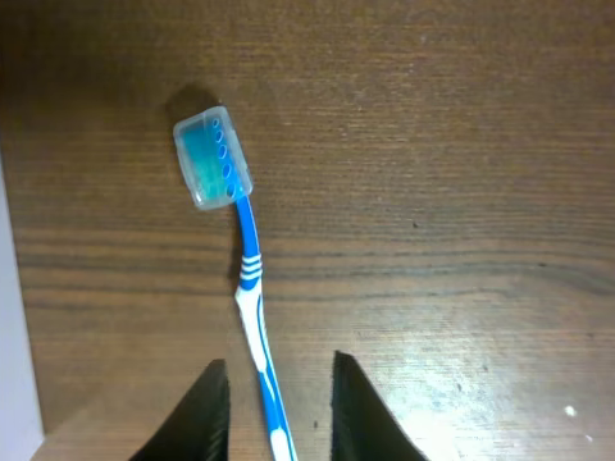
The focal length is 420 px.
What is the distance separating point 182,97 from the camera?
16.7cm

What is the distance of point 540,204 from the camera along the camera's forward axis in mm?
194

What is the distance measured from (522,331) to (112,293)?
18.9cm

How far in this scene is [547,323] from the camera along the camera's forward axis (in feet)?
0.671

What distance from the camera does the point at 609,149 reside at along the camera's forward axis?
0.634 ft

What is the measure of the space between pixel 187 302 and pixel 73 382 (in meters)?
0.067

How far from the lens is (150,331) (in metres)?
0.182

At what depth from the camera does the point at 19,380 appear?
0.167 m

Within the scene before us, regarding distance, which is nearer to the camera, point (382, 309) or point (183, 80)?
point (183, 80)

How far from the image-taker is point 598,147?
19.3cm

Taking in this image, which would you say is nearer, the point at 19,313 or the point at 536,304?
the point at 19,313

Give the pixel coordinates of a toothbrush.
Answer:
[250,277]

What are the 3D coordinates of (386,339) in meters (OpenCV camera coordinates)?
(0.036, 0.051, 0.196)

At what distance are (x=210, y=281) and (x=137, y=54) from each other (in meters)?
0.099

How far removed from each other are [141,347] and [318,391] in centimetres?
8.5

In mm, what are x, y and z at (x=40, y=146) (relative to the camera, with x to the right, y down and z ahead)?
(-112, -35, 163)

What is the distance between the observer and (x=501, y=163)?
18.8cm
